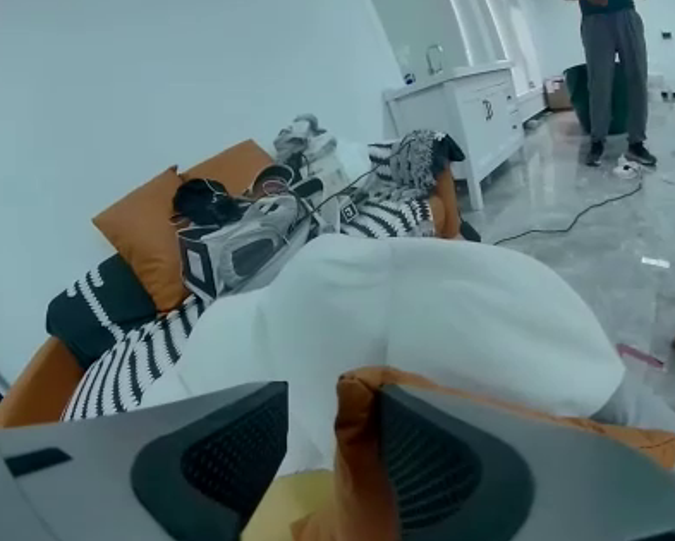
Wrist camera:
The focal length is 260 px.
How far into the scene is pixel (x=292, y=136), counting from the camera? About 1011 millimetres.
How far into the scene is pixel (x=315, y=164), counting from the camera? About 983 millimetres.
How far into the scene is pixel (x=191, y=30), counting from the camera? About 797 millimetres.
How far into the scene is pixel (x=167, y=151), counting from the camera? About 909 millimetres.
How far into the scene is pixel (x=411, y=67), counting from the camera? About 1311 millimetres.
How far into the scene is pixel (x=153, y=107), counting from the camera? About 828 millimetres.
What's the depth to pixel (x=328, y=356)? Around 332 millimetres.
